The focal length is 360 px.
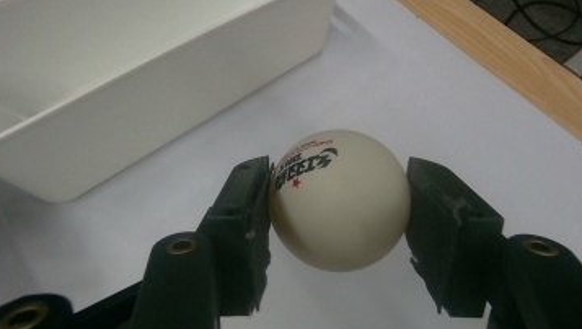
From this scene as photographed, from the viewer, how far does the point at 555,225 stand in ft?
0.899

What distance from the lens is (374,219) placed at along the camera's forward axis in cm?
7.9

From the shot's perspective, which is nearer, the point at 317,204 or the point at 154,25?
the point at 317,204

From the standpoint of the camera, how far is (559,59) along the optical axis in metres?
1.257

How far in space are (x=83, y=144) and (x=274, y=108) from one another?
5.84 inches

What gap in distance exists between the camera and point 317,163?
0.081 metres

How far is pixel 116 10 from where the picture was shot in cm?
27.0

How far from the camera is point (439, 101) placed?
323mm

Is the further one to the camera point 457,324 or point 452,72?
point 452,72

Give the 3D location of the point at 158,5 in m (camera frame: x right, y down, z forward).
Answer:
(-0.107, -0.129, 0.292)

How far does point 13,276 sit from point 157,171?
0.113 meters

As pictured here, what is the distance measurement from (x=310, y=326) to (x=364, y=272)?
0.173 ft

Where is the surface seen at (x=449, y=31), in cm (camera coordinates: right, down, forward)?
(17.8, -14.9, 39.1)

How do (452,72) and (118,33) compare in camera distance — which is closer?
(118,33)

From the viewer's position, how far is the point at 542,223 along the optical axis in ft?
0.899

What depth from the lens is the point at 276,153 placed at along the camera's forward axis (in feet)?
0.953

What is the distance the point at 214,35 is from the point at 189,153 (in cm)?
10.2
